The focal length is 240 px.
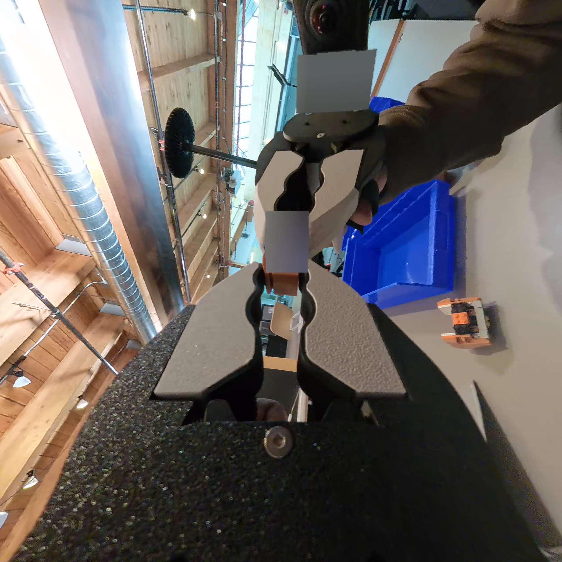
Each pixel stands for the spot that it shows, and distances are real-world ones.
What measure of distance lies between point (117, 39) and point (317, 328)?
240.6 centimetres

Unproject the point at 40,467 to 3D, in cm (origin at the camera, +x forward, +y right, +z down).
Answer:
(304.1, -310.5, 239.9)

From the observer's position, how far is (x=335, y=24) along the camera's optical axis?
0.147 meters

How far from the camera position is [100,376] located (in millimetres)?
3860

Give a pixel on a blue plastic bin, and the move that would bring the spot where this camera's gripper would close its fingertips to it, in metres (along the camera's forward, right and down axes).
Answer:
(404, 243), offset (0.428, 0.301, -0.082)

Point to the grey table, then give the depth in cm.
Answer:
[517, 273], 29.8 cm

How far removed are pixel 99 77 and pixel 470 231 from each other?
247.3 cm

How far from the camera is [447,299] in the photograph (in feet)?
1.110

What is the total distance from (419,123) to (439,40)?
91.4 cm

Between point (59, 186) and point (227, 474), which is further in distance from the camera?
point (59, 186)

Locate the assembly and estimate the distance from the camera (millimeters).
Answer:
(284,281), 118 millimeters

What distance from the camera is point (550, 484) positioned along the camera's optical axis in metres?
0.223

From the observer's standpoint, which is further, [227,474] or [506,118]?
[506,118]

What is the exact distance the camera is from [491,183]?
0.368 meters

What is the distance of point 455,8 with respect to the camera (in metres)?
0.687

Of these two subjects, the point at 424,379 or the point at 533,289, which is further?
the point at 533,289

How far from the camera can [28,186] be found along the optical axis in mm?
2143

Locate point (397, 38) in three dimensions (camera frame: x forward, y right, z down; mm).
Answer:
(1242, 613, -1276)

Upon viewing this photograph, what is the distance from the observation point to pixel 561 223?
0.263 meters

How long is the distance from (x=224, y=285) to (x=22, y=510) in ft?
16.672
